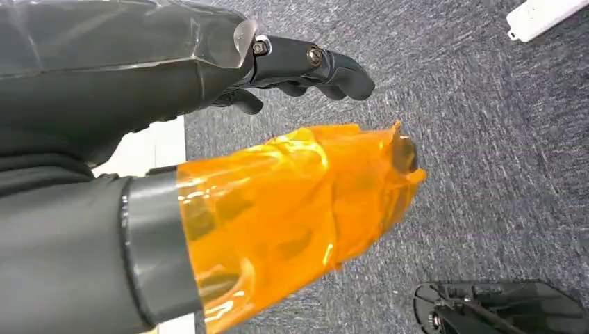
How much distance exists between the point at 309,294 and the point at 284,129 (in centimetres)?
43.3

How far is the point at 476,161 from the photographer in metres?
0.507

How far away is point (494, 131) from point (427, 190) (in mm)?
149

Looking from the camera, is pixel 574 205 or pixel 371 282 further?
pixel 371 282

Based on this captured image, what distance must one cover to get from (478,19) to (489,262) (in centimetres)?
41.8

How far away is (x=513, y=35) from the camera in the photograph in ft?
1.577

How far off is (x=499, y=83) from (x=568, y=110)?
0.338 ft

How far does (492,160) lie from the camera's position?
1.609ft

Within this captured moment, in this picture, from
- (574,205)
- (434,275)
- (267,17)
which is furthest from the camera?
(267,17)

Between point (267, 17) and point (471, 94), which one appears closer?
point (471, 94)

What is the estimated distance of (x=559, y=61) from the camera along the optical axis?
1.449ft

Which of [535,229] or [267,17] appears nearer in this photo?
[535,229]

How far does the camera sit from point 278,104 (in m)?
0.850

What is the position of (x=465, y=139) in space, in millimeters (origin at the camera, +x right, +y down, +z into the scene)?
(292, -51, 521)

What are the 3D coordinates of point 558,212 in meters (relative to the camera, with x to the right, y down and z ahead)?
(0.380, 0.065, 0.431)

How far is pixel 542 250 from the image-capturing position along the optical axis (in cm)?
43.9

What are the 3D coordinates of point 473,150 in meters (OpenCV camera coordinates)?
(0.301, -0.031, 0.512)

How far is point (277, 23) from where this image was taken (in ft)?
2.851

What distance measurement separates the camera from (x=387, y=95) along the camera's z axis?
62.9 centimetres

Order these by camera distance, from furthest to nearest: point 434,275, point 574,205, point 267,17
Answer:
1. point 267,17
2. point 434,275
3. point 574,205

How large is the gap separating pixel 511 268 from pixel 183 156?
1.093 meters

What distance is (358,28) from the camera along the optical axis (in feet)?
2.249

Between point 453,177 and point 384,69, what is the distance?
0.882ft
